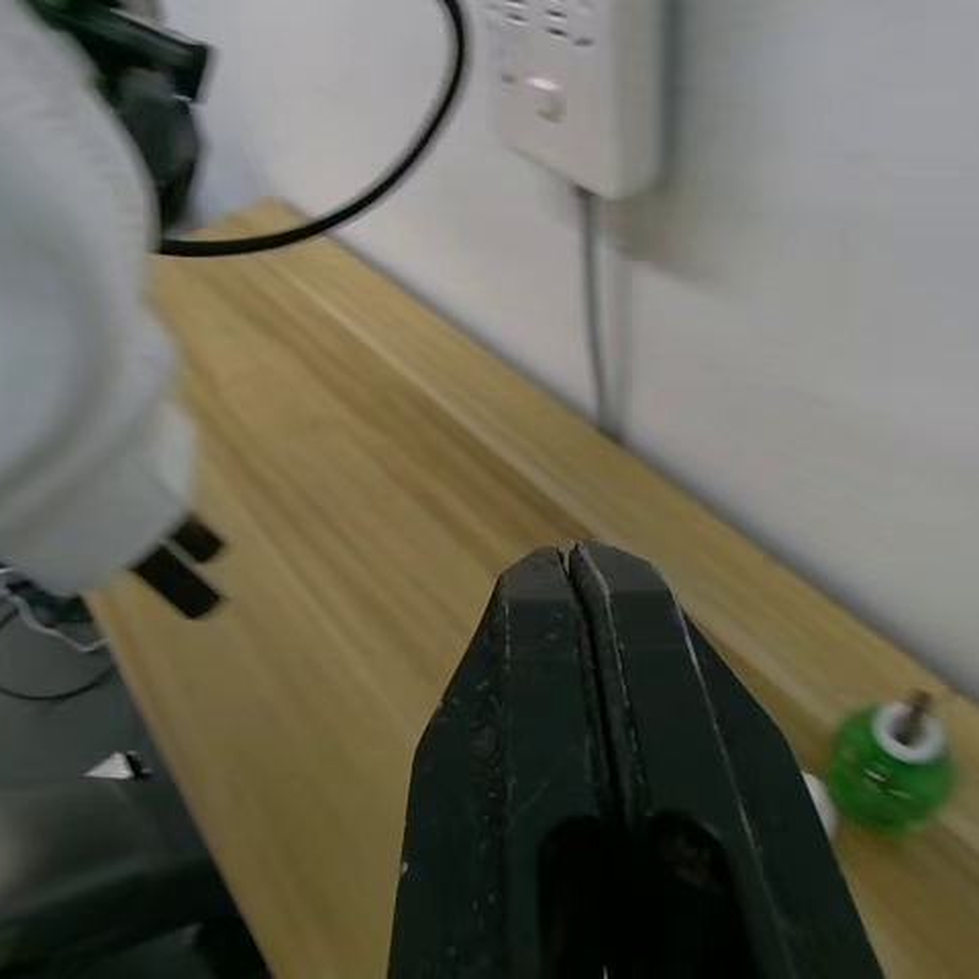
Query: What's the grasp width for the green bottle?
Result: About 4.7 cm, judging by the image.
Query: Find the distance between the green bottle and the camera.
Result: Somewhere near 29.9 cm.
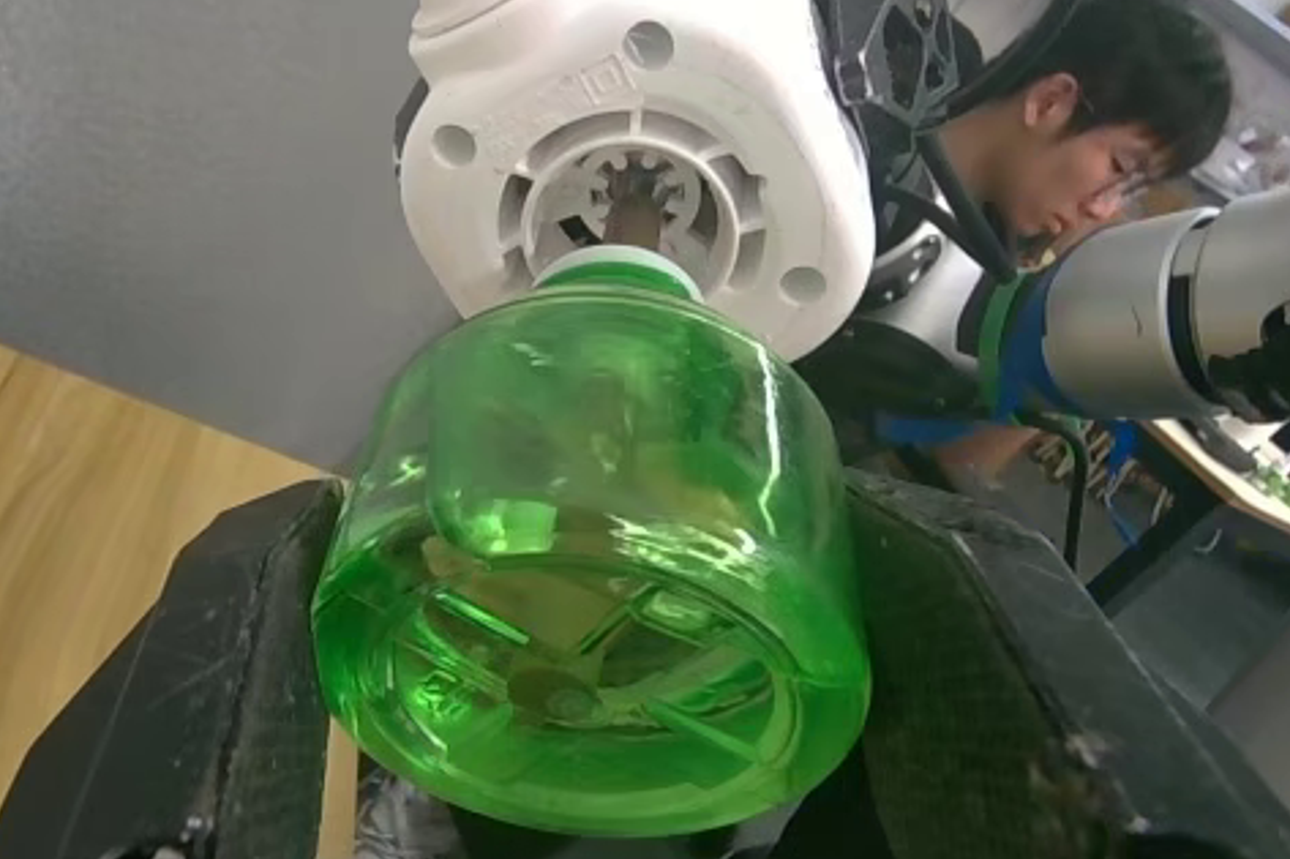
Query: Find the distance between the green bottle at (x=587, y=625) and the camera.
Result: Somewhere near 8.4 cm.
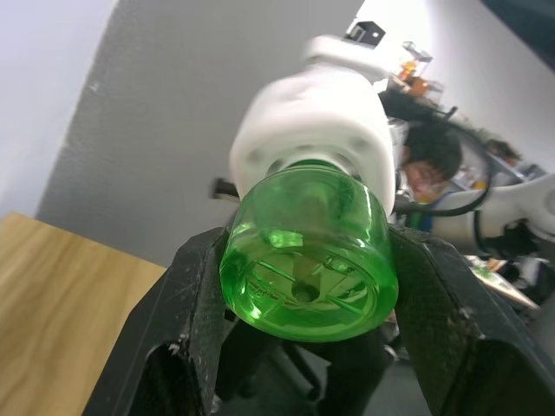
Query: Find the distance between the green bottle and the camera.
Result: Somewhere near 8.3 cm.
